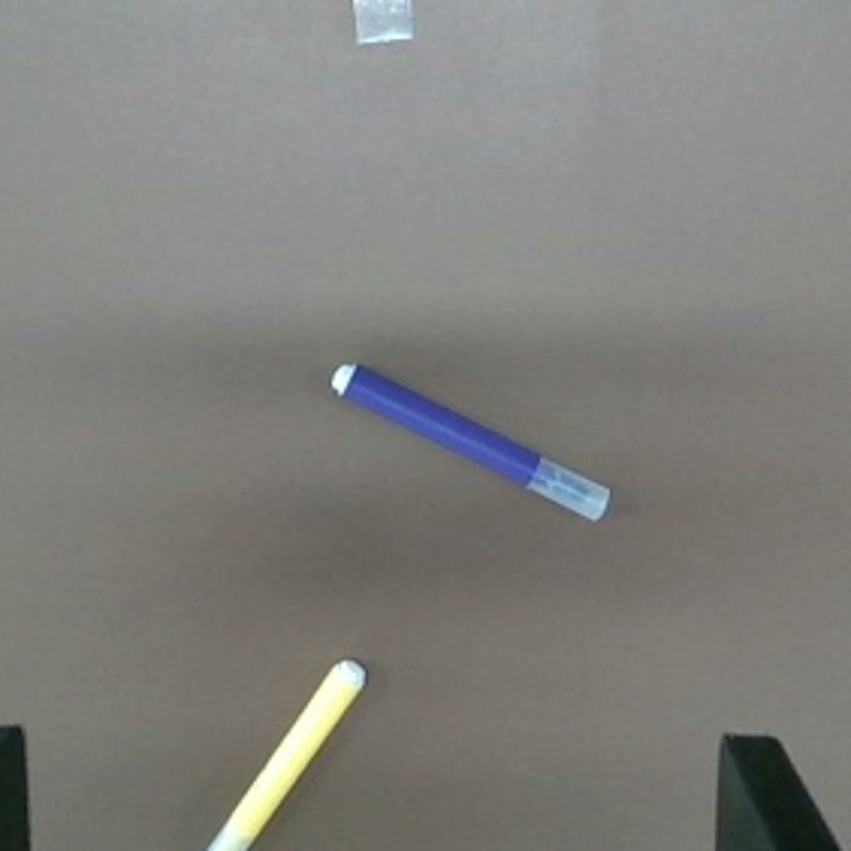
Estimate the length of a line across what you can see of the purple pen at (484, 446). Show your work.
True size ≈ 13.5 cm
Endpoints: (335, 372), (605, 507)
Size in pixels = √((605 − 335)² + (507 − 372)²) = 302 px
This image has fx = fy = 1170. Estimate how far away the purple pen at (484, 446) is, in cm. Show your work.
Depth = focal length × true size ÷ size in pixels = 1170 × 13.5 ÷ 302 = 52.3 cm
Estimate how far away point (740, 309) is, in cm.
51.2
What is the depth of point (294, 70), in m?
0.497
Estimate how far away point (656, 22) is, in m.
0.493
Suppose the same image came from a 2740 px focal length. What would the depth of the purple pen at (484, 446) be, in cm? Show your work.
Depth = focal length × true size ÷ size in pixels = 2740 × 13.5 ÷ 302 = 122.5 cm
